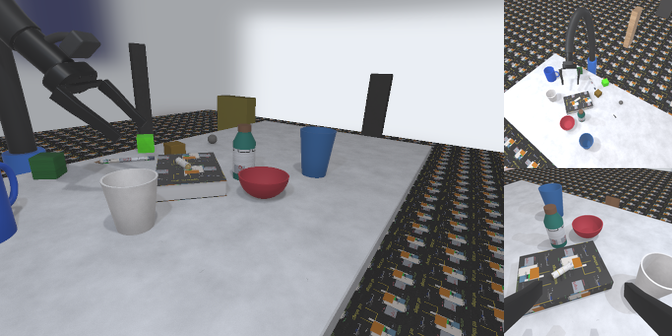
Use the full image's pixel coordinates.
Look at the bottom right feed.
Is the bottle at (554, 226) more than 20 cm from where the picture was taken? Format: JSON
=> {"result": true}
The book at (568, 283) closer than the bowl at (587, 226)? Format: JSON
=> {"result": true}
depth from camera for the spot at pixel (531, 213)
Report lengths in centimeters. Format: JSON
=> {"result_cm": 48.7}
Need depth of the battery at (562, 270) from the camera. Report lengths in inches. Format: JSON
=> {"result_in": 9.6}
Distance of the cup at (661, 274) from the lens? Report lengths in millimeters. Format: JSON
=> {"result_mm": 250}
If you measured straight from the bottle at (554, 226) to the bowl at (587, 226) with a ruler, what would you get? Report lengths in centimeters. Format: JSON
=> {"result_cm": 14.7}
